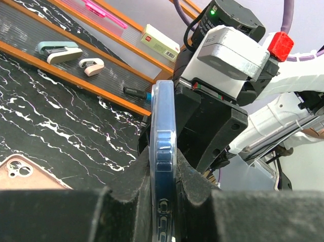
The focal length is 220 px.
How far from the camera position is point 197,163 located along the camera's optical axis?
21.6 cm

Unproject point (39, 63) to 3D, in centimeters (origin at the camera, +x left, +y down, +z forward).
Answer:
(27.8, -13.2, 50.2)

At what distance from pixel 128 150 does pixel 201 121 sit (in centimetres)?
35.6

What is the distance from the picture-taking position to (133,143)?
56.9 centimetres

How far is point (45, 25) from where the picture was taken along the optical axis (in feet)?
1.98

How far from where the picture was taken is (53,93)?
19.89 inches

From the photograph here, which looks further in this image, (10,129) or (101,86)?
(101,86)

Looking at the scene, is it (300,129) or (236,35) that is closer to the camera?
(236,35)

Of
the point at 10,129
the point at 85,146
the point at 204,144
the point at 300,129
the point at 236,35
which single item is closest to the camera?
the point at 236,35

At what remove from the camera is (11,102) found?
1.422 feet

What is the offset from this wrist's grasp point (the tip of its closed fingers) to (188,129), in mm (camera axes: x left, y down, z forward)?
(-27, -10, 78)

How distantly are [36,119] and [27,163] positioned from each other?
0.10m

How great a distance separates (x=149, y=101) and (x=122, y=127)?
149mm

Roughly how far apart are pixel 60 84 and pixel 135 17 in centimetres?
34.4

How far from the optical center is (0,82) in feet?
1.45

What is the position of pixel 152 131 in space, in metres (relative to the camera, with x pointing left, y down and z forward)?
(0.004, 0.005, 0.102)

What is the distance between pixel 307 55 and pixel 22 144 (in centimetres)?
52.4

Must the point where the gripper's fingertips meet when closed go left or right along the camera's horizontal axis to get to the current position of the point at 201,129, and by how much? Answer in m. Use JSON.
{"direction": "right", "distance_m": 0.040}

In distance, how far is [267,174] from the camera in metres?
0.93

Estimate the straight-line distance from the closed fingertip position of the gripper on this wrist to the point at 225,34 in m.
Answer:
0.10

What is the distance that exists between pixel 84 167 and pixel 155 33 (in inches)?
15.30

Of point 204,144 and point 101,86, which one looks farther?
point 101,86

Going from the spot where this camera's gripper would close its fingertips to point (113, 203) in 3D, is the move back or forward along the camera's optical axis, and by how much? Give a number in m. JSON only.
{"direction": "back", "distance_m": 0.113}

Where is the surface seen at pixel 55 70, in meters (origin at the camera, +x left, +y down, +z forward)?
(0.251, -0.118, 0.517)

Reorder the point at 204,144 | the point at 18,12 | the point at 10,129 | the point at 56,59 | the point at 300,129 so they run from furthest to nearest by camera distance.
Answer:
the point at 300,129 → the point at 18,12 → the point at 56,59 → the point at 10,129 → the point at 204,144

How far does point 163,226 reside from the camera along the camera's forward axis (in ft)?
0.32

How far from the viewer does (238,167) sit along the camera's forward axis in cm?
80.9
